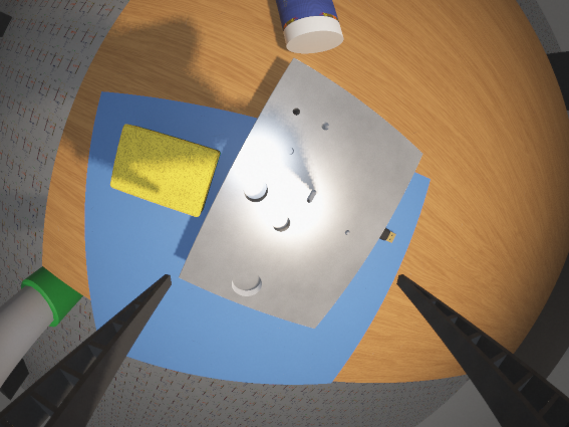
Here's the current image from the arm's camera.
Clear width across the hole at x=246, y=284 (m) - 0.028 meters
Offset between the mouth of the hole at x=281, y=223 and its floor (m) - 0.009 meters
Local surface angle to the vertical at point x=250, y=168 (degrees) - 90°
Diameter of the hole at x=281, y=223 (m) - 0.015 meters
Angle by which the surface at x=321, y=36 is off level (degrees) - 90°
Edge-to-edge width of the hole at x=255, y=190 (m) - 0.020 meters
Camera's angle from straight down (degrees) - 19°
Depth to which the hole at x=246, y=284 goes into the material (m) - 0.009 meters
